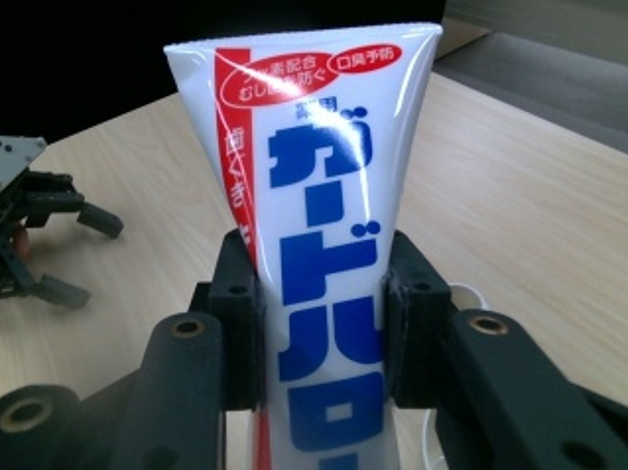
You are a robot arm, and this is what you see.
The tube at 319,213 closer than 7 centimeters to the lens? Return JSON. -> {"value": false}
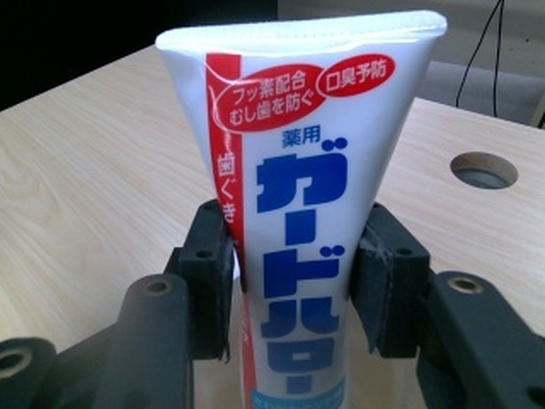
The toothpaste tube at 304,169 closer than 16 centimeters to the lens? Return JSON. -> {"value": true}
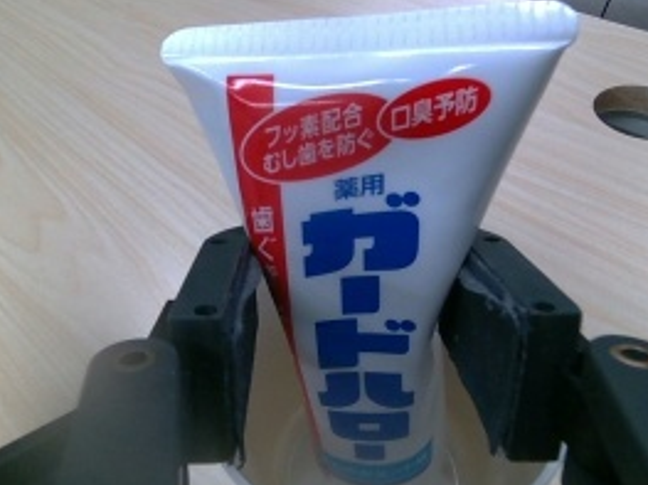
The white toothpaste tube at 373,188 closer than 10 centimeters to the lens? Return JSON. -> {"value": true}
